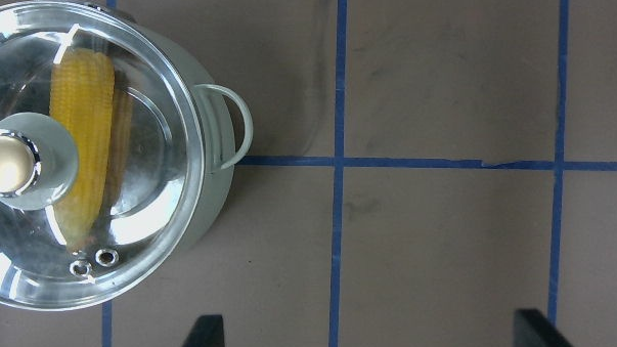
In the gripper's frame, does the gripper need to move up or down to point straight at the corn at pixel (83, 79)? up
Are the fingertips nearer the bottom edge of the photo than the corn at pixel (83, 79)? yes
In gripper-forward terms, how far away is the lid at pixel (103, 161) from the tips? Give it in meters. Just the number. 0.247
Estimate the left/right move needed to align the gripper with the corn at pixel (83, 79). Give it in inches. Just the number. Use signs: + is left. +8.8
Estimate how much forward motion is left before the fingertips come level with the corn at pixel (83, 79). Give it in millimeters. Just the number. 252
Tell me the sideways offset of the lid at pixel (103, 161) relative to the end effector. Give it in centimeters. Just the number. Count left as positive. +20.5
